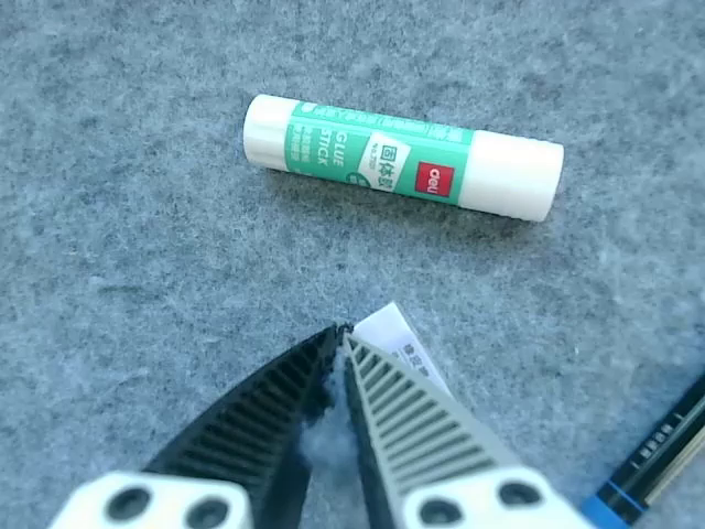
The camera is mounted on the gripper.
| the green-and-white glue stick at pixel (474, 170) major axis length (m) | 0.084 |
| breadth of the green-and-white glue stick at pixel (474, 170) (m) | 0.019 |
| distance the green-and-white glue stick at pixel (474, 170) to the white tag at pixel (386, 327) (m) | 0.049 |
